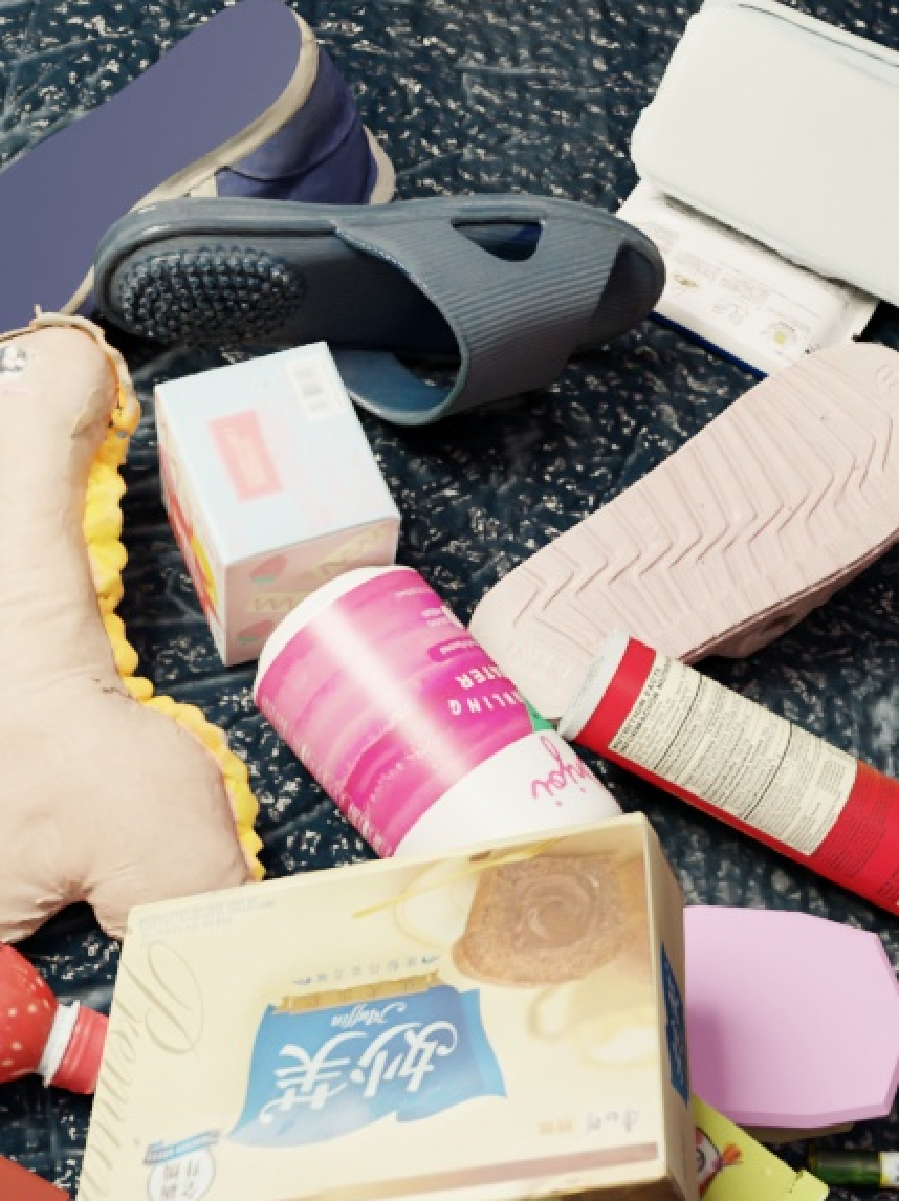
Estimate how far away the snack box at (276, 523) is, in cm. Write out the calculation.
Edges: (157, 385), (256, 657)
True span across the view ≈ 12.5 cm
Apparent span = √((256 - 157)² + (657 - 385)²) = 289 px
Focal length ≈ 1920 px
Distance = focal length · true span / apparent span = 1920 · 12.5 / 289 = 83.0 cm
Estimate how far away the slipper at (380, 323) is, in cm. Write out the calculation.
Edges: (95, 298), (661, 290)
True span across the view ≈ 25.2 cm
Apparent span = √((661 - 95)² + (298 - 290)²) = 566 px
Distance = focal length · true span / apparent span = 1920 · 25.2 / 566 = 85.5 cm
